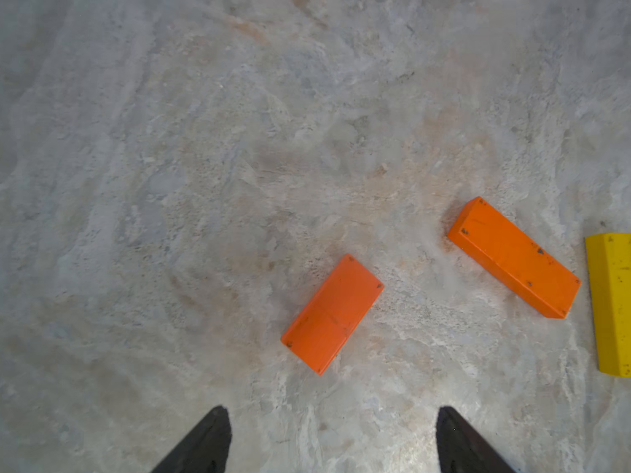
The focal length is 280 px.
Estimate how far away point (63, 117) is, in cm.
16.3
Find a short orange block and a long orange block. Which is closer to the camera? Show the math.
Short orange block: at (333, 313), depth ≈ 16.1 cm
Long orange block: at (514, 258), depth ≈ 18.5 cm
Comparison: 16.1 < 18.5
Closer to the camera: short orange block
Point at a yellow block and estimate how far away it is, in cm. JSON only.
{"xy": [621, 307], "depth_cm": 19.4}
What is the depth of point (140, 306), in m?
0.158
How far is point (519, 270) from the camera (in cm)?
18.5
